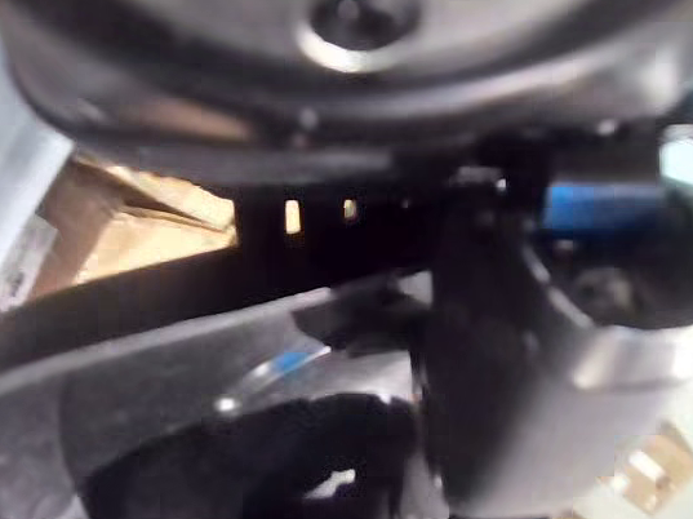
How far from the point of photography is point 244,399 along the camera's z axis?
0.093m

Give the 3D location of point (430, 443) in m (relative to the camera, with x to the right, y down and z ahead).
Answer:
(0.016, 0.034, 0.071)

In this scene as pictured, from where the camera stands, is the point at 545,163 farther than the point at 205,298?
No

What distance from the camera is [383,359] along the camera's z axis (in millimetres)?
100

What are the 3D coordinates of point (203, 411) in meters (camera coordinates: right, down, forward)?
(-0.034, 0.036, 0.091)

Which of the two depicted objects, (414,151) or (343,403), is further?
(343,403)

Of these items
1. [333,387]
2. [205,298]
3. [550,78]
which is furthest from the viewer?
[333,387]

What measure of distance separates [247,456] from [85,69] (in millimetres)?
96

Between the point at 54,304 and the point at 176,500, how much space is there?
0.223 feet

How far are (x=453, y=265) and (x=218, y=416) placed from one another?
70 millimetres

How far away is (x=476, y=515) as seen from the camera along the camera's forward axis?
0.069m

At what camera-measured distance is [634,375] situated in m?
0.044

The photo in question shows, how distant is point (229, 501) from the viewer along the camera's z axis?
0.112 meters

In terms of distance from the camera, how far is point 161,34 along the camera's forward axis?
44 mm

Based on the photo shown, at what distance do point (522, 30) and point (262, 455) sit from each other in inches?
4.31

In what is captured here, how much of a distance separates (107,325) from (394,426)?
0.300 feet

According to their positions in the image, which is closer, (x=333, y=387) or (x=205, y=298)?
(x=205, y=298)

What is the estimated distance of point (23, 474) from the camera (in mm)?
78

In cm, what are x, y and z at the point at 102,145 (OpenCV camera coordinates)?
(-3.4, -1.6, 5.4)

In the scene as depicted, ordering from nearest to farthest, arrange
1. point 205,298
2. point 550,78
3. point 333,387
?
point 550,78
point 205,298
point 333,387

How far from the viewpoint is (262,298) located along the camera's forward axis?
0.074 metres

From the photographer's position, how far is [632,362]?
1.68 inches
